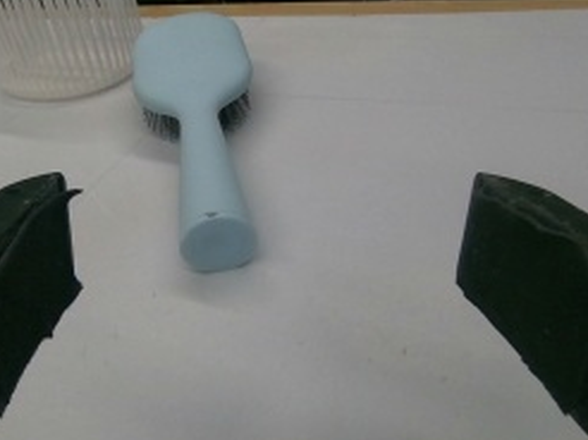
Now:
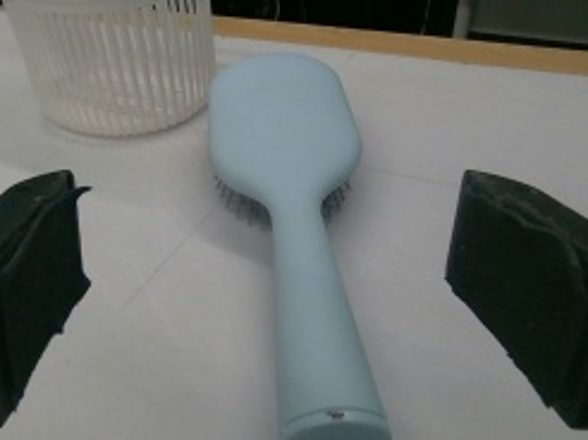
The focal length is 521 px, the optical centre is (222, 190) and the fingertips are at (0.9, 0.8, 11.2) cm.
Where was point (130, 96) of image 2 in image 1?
[74, 69]
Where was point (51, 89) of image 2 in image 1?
[7, 71]
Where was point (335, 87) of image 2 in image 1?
[233, 30]
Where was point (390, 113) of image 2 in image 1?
[289, 55]
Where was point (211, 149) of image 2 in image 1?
[135, 86]
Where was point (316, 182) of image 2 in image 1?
[214, 95]
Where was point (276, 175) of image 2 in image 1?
[182, 93]
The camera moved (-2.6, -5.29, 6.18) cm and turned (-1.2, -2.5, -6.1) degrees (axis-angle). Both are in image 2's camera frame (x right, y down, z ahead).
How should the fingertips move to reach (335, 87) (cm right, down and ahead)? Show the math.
Match in image 1: (233, 30)
Lens distortion: small
With the camera's turn undone = (233, 30) rotated by (1.2, 2.5, 6.1) degrees = (274, 21)
Shift in y = 21 - 87 = -66 px
Pixels from centre = 21 - 190 = -169 px
Depth = (focal length * move down - pixels from centre * move ahead) / shift = (521 * (-5.29) - (-169) * 6.18) / (-66) = (-2756.09 - (-1044.42)) / (-66) = -1711.67 / (-66) = 25.9 cm
Right of the camera = (x - centre x) * depth / focal length = (335 - 222) * 25.9 / 521 = 5.6 cm
Down from the camera = (y - centre y) * depth / focal length = (87 - 190) * 25.9 / 521 = -5.1 cm
Offset = (right, down, depth) - fingertips = (5.6, -5.1, 25.9) - (0.9, 0.8, 11.2) = (4.7, -5.9, 14.7) cm
Between the fingers? no
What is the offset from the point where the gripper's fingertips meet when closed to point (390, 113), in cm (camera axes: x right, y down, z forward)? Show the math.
Match in image 1: (289, 55)
Lens distortion: small
With the camera's turn undone = (289, 55) rotated by (1.2, 2.5, 6.1) degrees = (327, 52)
Shift in x = 327 - 390 = -63 px
Pixels from centre = 327 - 222 = 105 px
Depth = (focal length * move right - pixels from centre * move ahead) / shift = (521 * (-2.6) - 105 * 6.18) / (-63) = (-1354.6 - 648.9) / (-63) = -2003.5 / (-63) = 31.8 cm
Right of the camera = (x - centre x) * depth / focal length = (390 - 222) * 31.8 / 521 = 10.3 cm
Down from the camera = (y - centre y) * depth / focal length = (113 - 190) * 31.8 / 521 = -4.7 cm
Offset = (right, down, depth) - fingertips = (10.3, -4.7, 31.8) - (0.9, 0.8, 11.2) = (9.4, -5.5, 20.6) cm
Between the fingers? no
